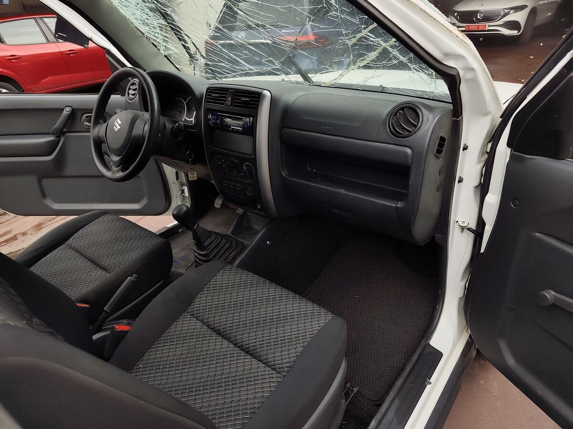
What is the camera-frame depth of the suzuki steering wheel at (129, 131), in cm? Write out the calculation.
Edges: (124, 67), (123, 182)
Real size across the line of sight ≈ 37.7 cm
Size in the image = √((124 − 123)² + (182 − 67)²) = 115 px
Focal length ≈ 380 px
Depth = focal length × real size ÷ size in the image = 380 × 37.7 ÷ 115 = 124.6 cm
